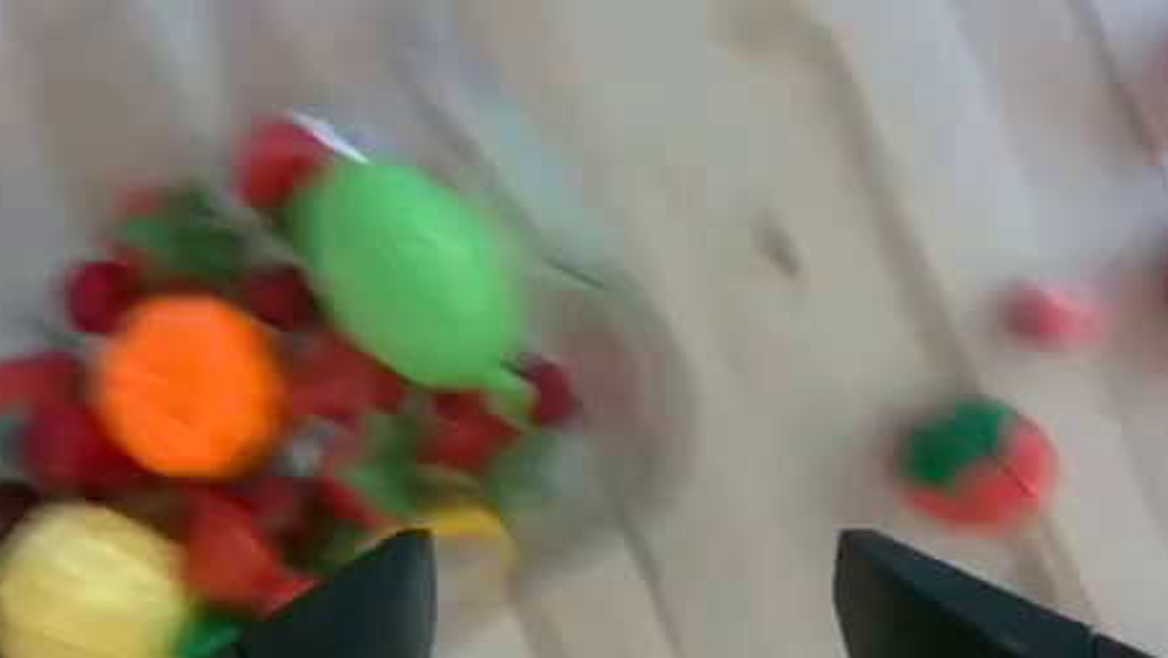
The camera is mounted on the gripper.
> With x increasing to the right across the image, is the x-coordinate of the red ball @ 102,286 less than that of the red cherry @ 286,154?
Yes
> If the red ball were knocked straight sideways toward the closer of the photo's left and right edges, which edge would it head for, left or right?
Left
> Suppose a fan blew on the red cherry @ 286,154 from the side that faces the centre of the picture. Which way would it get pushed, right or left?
Left
